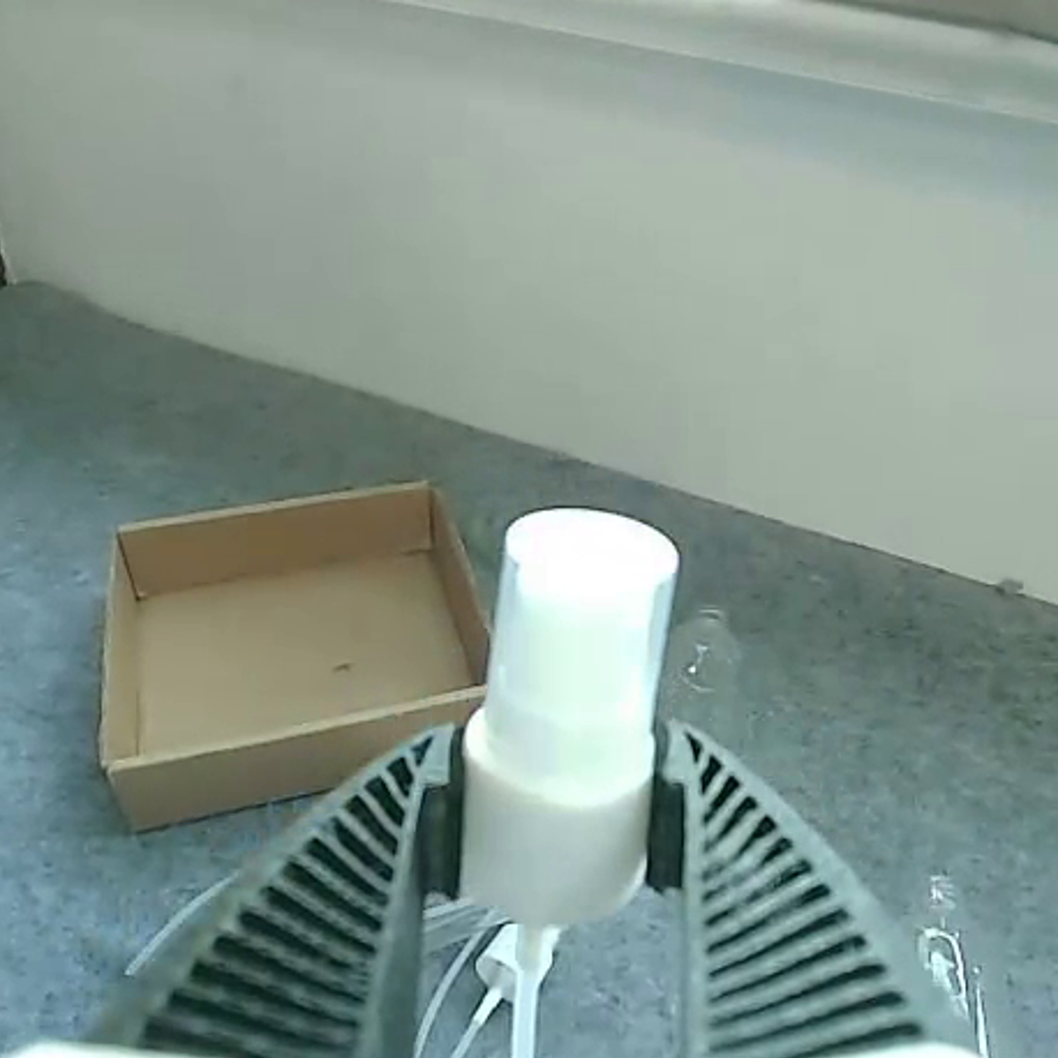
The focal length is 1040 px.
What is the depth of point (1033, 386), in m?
0.480
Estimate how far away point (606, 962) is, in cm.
38.0
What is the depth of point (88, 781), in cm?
42.8
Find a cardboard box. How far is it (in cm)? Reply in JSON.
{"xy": [292, 647], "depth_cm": 48.8}
